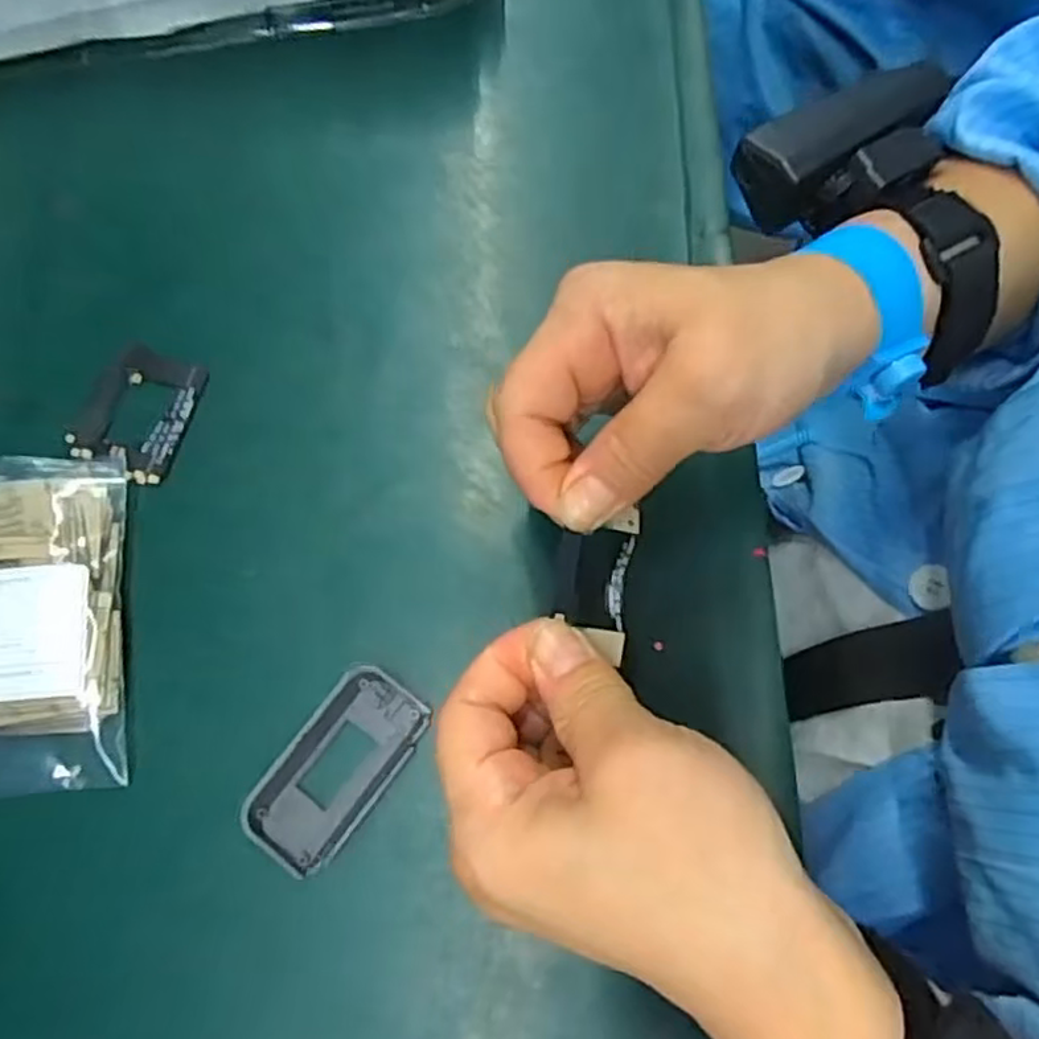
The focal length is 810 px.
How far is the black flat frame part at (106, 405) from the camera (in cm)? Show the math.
Opposite edges: (183, 361), (130, 482)
Actual size ≈ 5.8 cm
Size in the image = √((183 − 130)² + (482 − 361)²) = 132 px
Distance = focal length × actual size / size in the image = 810 × 5.8 / 132 = 35.6 cm
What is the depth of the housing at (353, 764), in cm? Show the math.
Opposite edges: (403, 686), (268, 855)
Actual size ≈ 8.2 cm
Size in the image = √((403 − 268)² + (855 − 686)²) = 216 px
Distance = focal length × actual size / size in the image = 810 × 8.2 / 216 = 30.7 cm
